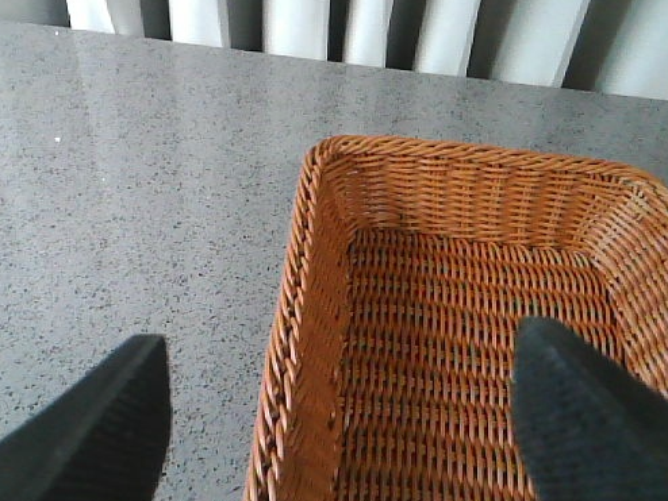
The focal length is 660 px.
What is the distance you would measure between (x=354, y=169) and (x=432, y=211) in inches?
2.44

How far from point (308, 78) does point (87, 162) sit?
0.21 meters

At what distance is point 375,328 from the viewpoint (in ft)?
1.33

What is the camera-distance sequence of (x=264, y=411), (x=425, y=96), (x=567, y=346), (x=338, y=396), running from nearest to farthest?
(x=567, y=346), (x=264, y=411), (x=338, y=396), (x=425, y=96)

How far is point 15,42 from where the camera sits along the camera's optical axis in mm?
603

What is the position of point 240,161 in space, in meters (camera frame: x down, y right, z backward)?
(-0.070, -0.074, -0.520)

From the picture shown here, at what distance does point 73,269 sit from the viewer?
43.4cm

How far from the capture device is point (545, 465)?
101 millimetres

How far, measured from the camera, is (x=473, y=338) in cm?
40.6

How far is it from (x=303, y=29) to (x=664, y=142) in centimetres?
34.7

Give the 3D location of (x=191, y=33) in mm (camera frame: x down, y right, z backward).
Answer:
(-209, -137, -629)

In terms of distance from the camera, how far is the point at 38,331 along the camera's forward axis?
0.40 meters

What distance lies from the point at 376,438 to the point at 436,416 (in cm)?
3.6

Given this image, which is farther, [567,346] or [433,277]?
[433,277]

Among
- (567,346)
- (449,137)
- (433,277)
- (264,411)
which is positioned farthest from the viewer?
(449,137)

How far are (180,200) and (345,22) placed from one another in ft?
0.84

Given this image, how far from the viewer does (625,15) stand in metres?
0.59

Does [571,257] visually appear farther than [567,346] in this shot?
Yes

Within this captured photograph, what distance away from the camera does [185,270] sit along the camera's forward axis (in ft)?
1.44

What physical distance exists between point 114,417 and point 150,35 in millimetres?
628

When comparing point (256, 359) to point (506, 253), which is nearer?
point (256, 359)

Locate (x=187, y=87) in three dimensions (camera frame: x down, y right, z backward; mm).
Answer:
(-144, -129, -581)

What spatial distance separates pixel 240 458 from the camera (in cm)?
35.7
